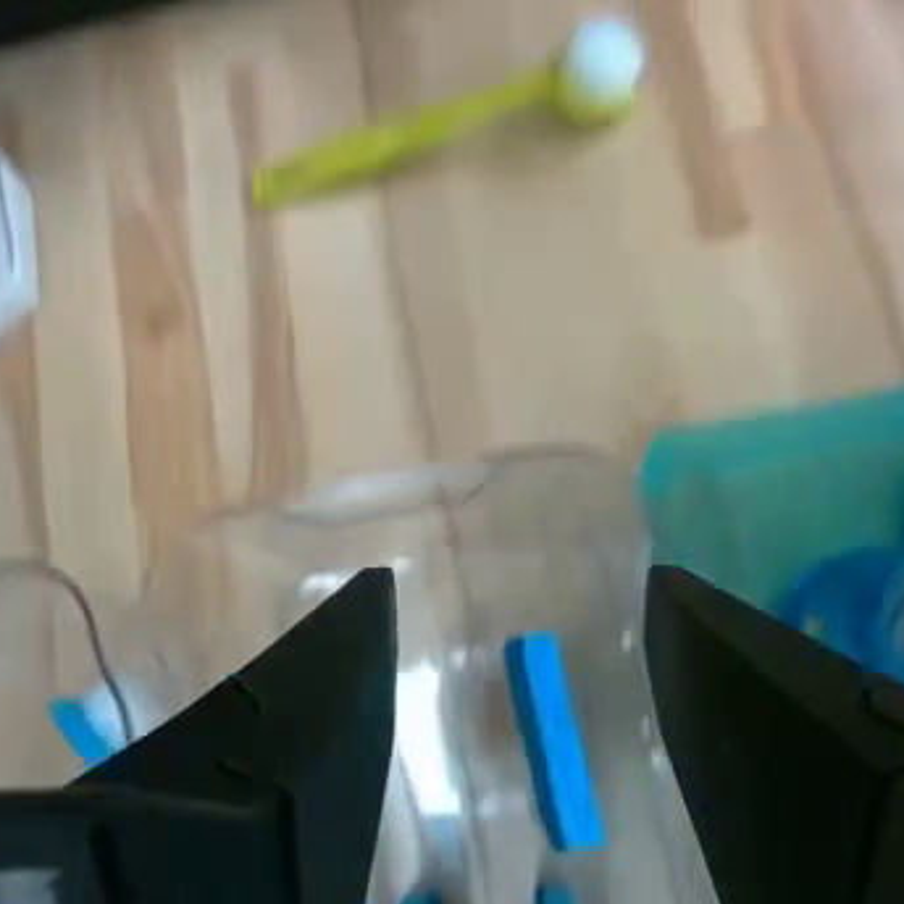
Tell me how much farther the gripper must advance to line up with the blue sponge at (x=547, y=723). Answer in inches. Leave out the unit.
4.6
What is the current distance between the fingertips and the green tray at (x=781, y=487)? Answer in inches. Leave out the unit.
11.4
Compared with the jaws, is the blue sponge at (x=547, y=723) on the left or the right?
right
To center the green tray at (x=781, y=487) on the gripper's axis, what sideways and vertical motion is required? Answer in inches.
right by 5.0, then down by 3.2
